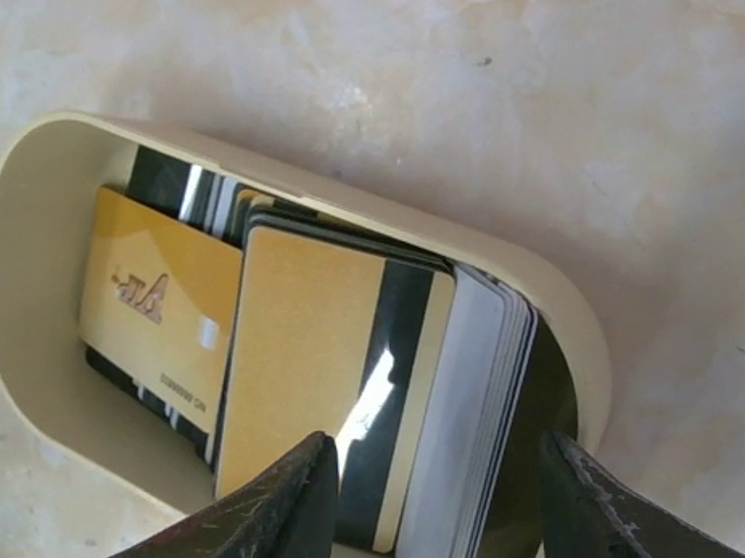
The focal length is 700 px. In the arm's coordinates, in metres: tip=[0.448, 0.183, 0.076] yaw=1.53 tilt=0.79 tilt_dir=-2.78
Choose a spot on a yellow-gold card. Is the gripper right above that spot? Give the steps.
Yellow-gold card: pixel (163, 270)
Spot straight below the gripper: (459, 427)
Error right in the image ~ -0.102 m
Error up in the image ~ 0.033 m
Image right, in the arm's axes = (cos(yaw), sin(yaw)) = (cos(1.53), sin(1.53)) = (0.041, 0.999)
Image up, in the arm's axes = (-sin(yaw), cos(yaw)) = (-0.999, 0.041)
Move = error right * image right + error up * image up = -0.102 * (0.041, 0.999) + 0.033 * (-0.999, 0.041) = (-0.037, -0.101) m
New position = tip + move = (0.448, 0.183) + (-0.037, -0.101) = (0.411, 0.082) m
Length of the move = sqrt((-0.037)**2 + (-0.101)**2) = 0.108 m
Lined up (within 0.02 m)? 0.108 >= 0.02, so no
